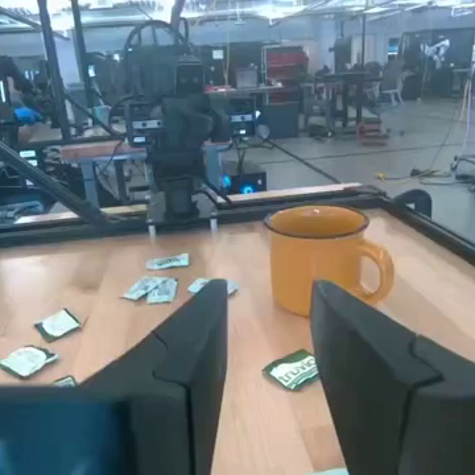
(1) In end-effector terms, how much left/right and up/down until the tool tip points at the pale green packet at pixel [292, 370]? A rough figure will do. Use a full sentence.
Solution: Centering the claw on the pale green packet at pixel [292, 370] means moving it 4 cm to the right and 18 cm down.
(2) Along the direction of approach, how far does the mug lie ahead of the tips? A rough figure will do. Use a full sentence.
Solution: Along the tool axis, the mug sits beyond the tool tip by 29 cm.
(3) To center the gripper on the mug, go left or right? Use a full sentence.
Solution: Relative to my fingers, the mug is on my right.
(4) How far forward until the jaws are level with the pale green packet at pixel [292, 370]? A rough figure will do. Use a full sentence.
Solution: Along the gripper's pointing direction, the pale green packet at pixel [292, 370] lies ahead of the fingertips by 21 cm.
